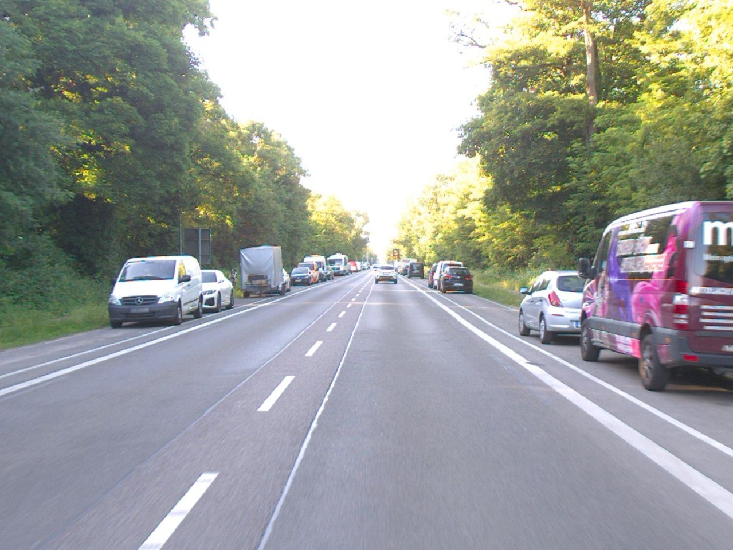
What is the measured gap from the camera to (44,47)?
38.1m

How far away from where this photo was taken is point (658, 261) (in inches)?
470

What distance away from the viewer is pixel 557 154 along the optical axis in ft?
145

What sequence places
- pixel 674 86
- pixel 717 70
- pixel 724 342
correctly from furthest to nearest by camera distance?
pixel 674 86 → pixel 717 70 → pixel 724 342

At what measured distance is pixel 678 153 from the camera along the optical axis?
1097 inches

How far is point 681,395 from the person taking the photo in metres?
11.3

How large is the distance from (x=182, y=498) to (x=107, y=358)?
10750 millimetres

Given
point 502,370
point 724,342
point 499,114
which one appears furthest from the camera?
point 499,114

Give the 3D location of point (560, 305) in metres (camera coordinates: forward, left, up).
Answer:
(18.81, -3.97, -0.61)

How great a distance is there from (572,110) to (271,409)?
125 feet

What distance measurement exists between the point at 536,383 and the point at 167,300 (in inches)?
601

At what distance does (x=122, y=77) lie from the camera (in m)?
40.6

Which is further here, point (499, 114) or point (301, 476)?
point (499, 114)

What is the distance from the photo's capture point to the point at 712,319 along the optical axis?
10.8m

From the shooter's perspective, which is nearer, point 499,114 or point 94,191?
point 94,191

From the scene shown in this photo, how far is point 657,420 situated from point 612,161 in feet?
92.4

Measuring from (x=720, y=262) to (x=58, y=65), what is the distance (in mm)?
33787

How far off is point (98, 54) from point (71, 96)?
3874mm

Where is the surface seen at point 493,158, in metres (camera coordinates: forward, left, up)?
(46.82, -6.48, 5.65)

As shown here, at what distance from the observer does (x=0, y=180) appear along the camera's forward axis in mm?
33261

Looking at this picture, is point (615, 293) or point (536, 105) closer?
point (615, 293)

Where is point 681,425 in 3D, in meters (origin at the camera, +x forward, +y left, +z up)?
(9.06, -3.12, -1.42)

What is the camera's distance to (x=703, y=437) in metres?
8.44
